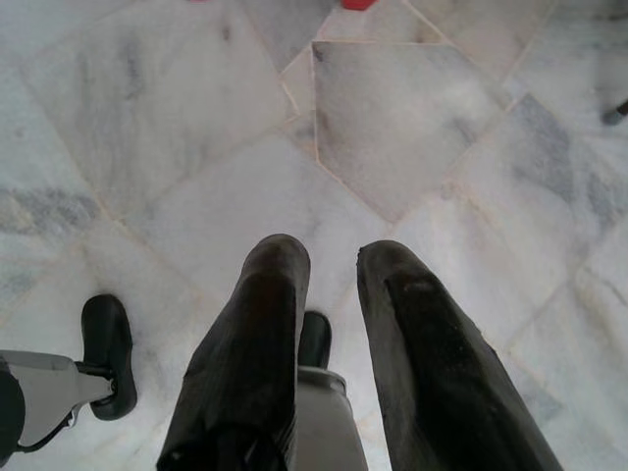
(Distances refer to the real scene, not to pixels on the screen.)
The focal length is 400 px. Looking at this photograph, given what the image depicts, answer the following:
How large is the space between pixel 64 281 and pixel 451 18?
2.587 feet

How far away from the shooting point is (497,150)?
2.195 ft

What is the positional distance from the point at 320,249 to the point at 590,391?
0.51 m

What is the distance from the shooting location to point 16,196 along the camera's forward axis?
2.141ft

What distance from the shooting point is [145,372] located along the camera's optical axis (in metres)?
0.64

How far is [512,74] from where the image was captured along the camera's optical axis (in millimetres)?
677

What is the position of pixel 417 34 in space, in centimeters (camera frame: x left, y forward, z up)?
(-18.1, 67.6, 34.1)

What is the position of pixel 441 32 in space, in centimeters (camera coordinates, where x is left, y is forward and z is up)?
(-22.2, 67.7, 34.5)

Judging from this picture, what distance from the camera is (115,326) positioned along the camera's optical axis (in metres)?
0.61

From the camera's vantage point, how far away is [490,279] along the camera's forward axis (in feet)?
2.16

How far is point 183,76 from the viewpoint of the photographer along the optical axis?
0.67m

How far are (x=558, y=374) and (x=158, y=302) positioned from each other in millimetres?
672

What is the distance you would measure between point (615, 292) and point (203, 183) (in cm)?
71.8

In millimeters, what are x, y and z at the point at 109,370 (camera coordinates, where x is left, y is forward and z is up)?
(295, 573, -199)

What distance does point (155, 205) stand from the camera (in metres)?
0.65

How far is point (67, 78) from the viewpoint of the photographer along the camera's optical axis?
66.5cm

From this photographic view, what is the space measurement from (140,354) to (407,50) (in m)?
0.67

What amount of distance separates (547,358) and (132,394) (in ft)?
2.21
